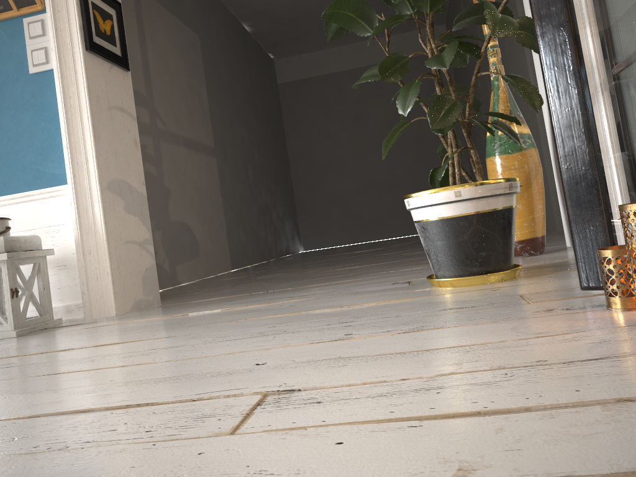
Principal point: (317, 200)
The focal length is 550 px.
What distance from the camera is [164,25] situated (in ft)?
14.8

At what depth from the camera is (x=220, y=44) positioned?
592 centimetres

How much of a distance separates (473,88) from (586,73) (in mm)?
562

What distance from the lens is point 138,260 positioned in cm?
261

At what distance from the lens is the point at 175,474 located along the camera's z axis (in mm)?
541

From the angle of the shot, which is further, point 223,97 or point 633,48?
point 223,97

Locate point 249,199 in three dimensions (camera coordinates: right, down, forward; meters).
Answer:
(-0.76, -0.01, 6.07)

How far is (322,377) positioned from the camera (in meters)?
0.82

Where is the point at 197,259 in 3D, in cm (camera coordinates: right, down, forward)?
(-97, 47, 439)

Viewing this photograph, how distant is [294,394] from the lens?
0.77 m

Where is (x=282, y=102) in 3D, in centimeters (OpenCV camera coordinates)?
(-54, -153, 849)

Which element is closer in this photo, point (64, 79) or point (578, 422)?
point (578, 422)

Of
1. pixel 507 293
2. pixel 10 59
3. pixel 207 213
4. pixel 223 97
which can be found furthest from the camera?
pixel 223 97

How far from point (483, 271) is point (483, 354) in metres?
0.81

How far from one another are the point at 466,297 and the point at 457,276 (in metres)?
0.21

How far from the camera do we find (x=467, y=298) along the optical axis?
1.40m

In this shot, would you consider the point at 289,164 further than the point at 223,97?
Yes

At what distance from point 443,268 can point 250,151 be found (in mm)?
4971

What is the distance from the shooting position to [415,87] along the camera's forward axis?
1.65m

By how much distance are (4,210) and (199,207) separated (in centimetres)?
217

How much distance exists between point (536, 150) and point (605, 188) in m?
1.15

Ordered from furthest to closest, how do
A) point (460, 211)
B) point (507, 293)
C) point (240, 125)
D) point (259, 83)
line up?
point (259, 83)
point (240, 125)
point (460, 211)
point (507, 293)

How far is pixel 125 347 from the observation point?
4.68 feet
